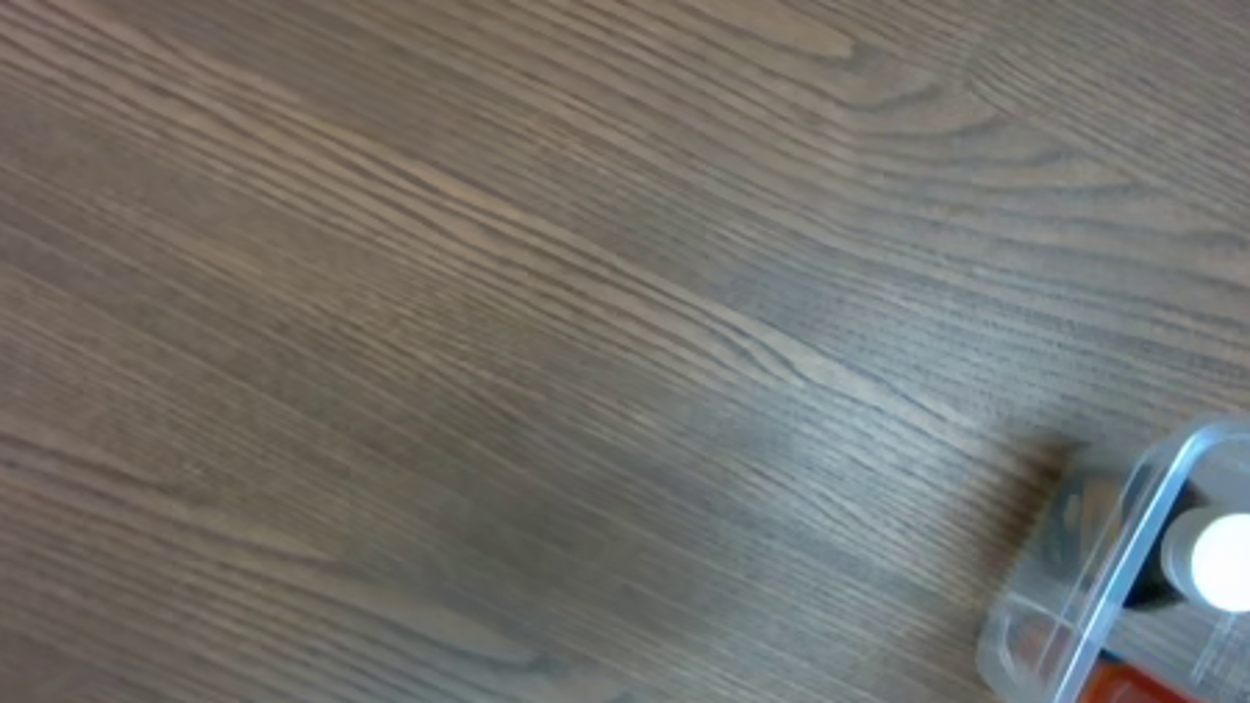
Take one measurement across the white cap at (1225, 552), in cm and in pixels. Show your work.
Actual size ≈ 2.9 cm
Endpoints: (1212, 607), (1236, 513)
Size in pixels = √((1236 − 1212)² + (607 − 513)²) = 97 px
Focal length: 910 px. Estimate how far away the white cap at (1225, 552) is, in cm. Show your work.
Distance = focal length × actual size / size in pixels = 910 × 2.9 / 97 = 27.2 cm
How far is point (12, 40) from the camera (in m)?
0.354
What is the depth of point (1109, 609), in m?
0.287
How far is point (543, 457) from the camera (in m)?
0.368
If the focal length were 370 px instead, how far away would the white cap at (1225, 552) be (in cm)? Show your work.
Distance = focal length × actual size / size in pixels = 370 × 2.9 / 97 = 11.1 cm
